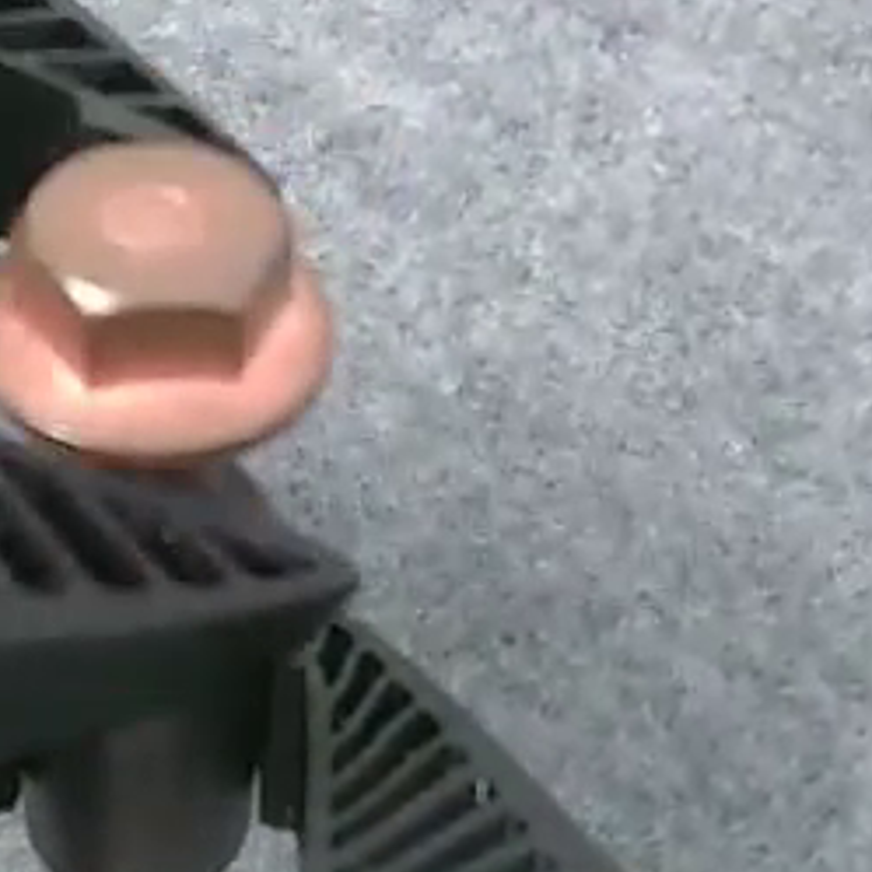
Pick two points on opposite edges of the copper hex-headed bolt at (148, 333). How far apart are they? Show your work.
Actual span ≈ 1.8 cm
Edges: (148, 145), (148, 464)
Span in pixels = 464 - 145 = 319 px
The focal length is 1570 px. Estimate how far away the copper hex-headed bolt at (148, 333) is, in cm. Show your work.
Depth = focal length · actual span / span in pixels = 1570 · 1.8 / 319 = 8.9 cm
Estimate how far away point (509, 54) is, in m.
0.275
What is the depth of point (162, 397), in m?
0.085
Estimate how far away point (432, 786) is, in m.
0.105
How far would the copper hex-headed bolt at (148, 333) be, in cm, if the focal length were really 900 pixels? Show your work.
Depth = focal length · actual span / span in pixels = 900 · 1.8 / 319 = 5.1 cm
